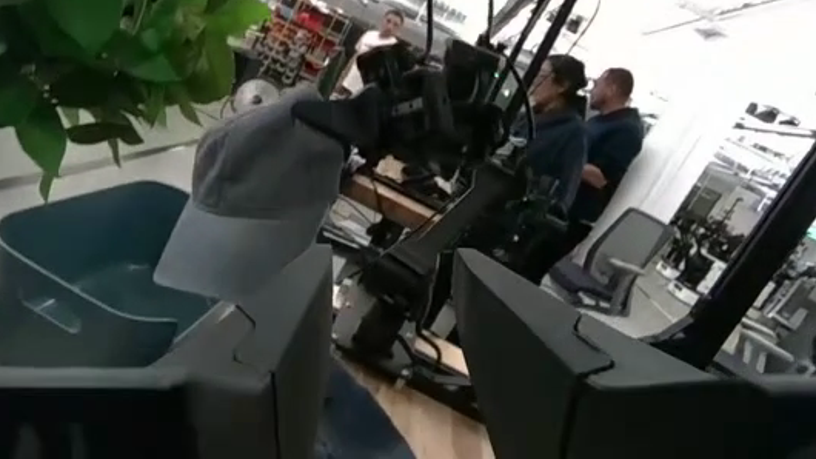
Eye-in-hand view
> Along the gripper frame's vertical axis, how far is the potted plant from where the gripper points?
up: 5.3 centimeters
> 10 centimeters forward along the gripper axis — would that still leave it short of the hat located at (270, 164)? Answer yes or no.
yes
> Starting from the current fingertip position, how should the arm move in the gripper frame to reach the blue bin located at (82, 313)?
left: 23.1 centimeters, then down: 17.5 centimeters, then forward: 23.9 centimeters
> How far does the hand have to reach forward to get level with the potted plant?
around 8.2 centimeters
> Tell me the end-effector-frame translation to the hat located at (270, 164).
left: 8.6 centimeters, then down: 7.2 centimeters, then forward: 30.9 centimeters
